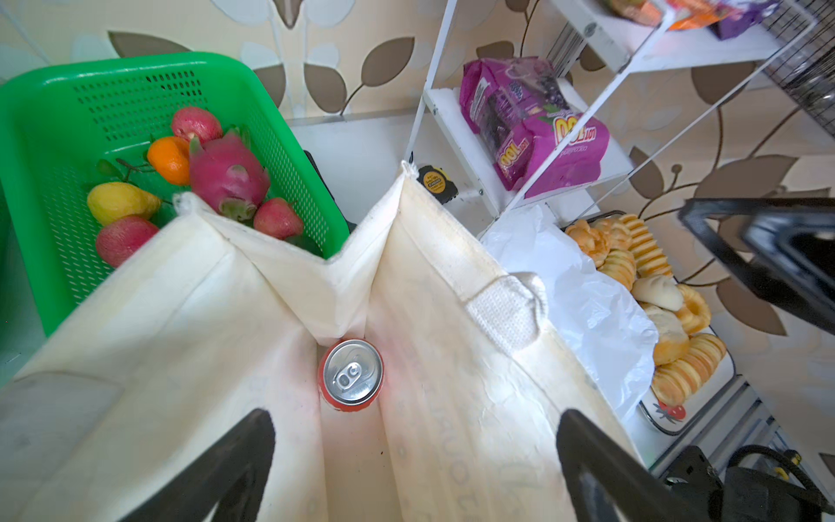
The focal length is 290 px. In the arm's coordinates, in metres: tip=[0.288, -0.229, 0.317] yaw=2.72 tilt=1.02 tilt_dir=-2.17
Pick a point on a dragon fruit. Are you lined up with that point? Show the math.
Dragon fruit: pixel (230, 180)
Where the gripper would land if it went straight down: (342, 440)
Gap right in the picture ≈ -0.168 m
Gap up in the picture ≈ 0.250 m
Picture right, in the arm's axes = (cos(yaw), sin(yaw)) = (cos(2.72), sin(2.72)) = (-0.912, 0.409)
Picture up, in the arm's axes = (-sin(yaw), cos(yaw)) = (-0.409, -0.912)
Move = gap right × picture right + gap up × picture up = -0.168 × (-0.912, 0.409) + 0.250 × (-0.409, -0.912) = (0.051, -0.297) m
New position = tip + move = (0.288, -0.229) + (0.051, -0.297) = (0.339, -0.526) m
Length of the move = √(0.051² + (-0.297)²) = 0.301 m
Lined up (within 0.02 m)? 0.301 ≥ 0.02, so no
